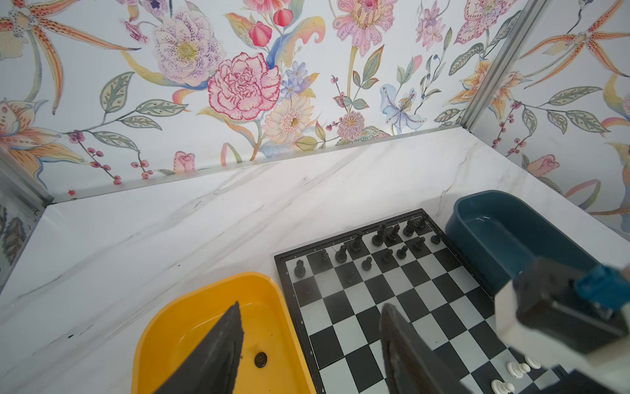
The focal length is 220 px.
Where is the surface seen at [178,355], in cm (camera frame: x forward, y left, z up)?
(28.4, 17.2, -19.8)

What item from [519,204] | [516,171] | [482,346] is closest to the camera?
[482,346]

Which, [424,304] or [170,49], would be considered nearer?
[424,304]

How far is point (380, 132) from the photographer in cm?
71.3

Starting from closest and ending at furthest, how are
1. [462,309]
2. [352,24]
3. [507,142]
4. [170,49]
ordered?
[462,309] → [170,49] → [352,24] → [507,142]

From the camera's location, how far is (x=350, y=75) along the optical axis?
55.5cm

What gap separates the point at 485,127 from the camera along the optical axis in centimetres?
76.3

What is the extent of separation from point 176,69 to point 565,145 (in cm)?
95.3

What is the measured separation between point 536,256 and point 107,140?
864mm

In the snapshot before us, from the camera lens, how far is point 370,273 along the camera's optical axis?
360mm

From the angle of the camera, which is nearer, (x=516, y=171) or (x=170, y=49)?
(x=170, y=49)

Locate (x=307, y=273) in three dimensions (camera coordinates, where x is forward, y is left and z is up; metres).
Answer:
(0.353, 0.006, -0.123)

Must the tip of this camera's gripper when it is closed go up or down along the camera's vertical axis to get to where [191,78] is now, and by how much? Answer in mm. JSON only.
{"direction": "up", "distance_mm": 258}

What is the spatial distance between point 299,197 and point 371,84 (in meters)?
0.353

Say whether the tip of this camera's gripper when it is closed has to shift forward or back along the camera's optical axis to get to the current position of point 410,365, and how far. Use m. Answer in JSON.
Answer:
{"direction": "back", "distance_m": 0.027}

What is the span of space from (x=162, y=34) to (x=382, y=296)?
54.3cm

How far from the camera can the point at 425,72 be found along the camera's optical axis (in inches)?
24.91

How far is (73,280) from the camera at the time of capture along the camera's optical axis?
0.342 meters

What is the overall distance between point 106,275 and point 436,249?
554mm

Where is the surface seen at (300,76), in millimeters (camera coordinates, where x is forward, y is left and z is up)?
(511, 27, 248)

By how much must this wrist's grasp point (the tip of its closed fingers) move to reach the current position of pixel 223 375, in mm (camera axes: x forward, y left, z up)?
(-17, 30, -9)

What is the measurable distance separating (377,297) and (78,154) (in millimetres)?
618

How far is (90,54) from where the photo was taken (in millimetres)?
359

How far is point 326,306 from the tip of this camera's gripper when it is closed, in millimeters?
252

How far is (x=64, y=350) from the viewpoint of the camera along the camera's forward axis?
0.285 metres

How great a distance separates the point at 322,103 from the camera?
1.885ft

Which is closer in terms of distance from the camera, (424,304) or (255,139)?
(424,304)
